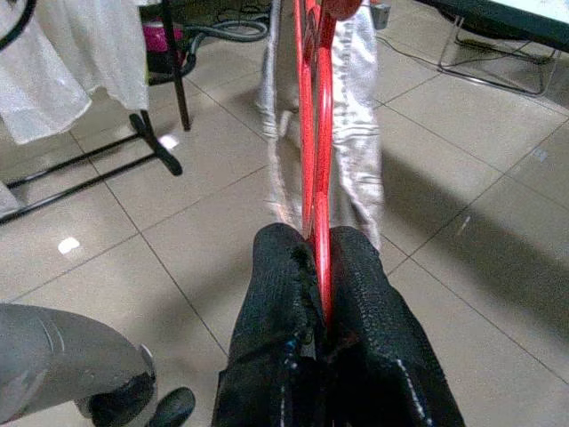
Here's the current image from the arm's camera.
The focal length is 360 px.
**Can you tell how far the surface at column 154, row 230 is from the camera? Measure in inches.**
~39.8 in

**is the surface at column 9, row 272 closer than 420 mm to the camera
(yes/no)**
No

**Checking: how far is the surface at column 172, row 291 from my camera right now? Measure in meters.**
~0.896 m

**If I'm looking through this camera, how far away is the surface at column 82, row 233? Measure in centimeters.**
~100.4 cm

